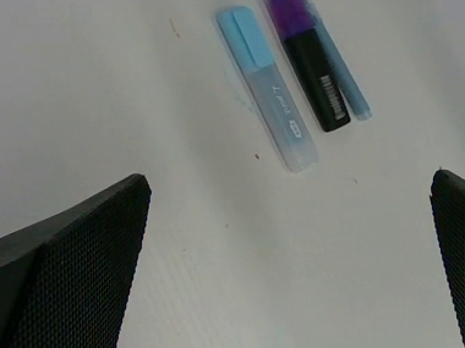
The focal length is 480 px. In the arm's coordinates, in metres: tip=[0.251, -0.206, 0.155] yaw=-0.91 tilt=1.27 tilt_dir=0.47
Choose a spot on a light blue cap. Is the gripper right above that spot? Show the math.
Light blue cap: pixel (240, 28)
Spot straight below the gripper: (152, 228)
Gap right in the picture ≈ 0.039 m
Gap up in the picture ≈ 0.129 m
Picture right, in the arm's axes = (cos(yaw), sin(yaw)) = (cos(-0.91), sin(-0.91)) = (0.614, -0.790)
Picture up, in the arm's axes = (-sin(yaw), cos(yaw)) = (0.790, 0.614)
Move = gap right × picture right + gap up × picture up = 0.039 × (0.614, -0.790) + 0.129 × (0.790, 0.614) = (0.126, 0.048) m
Goal = tip + move = (0.251, -0.206) + (0.126, 0.048) = (0.377, -0.158) m
Distance to move = √(0.126² + 0.048²) = 0.135 m
Lined up (within 0.02 m)? 0.135 ≥ 0.02, so no
